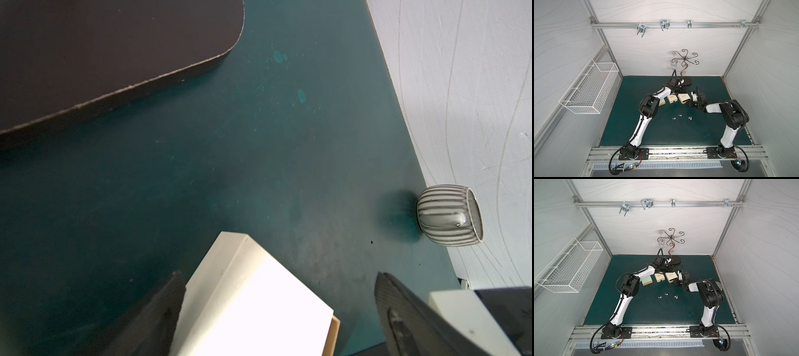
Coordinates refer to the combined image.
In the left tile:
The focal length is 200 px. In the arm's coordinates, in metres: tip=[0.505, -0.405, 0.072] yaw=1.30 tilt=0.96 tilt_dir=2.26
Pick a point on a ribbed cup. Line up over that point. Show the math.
Ribbed cup: at (447, 215)
Spot straight below the gripper: (260, 279)
Offset right in the image ~ 0.328 m
Offset up in the image ~ 0.045 m
Image right, in the arm's axes = (cos(yaw), sin(yaw)) = (cos(1.30), sin(1.30)) = (0.267, 0.964)
Image up, in the arm's axes = (-sin(yaw), cos(yaw)) = (-0.964, 0.267)
Move = offset right * image right + offset up * image up = 0.328 * (0.267, 0.964) + 0.045 * (-0.964, 0.267) = (0.044, 0.328) m
Goal = tip + move = (0.505, -0.405) + (0.044, 0.328) = (0.549, -0.077) m
Length of the move = sqrt(0.044**2 + 0.328**2) = 0.331 m
Lined up to begin with (within 0.02 m)? 0.331 >= 0.02, so no
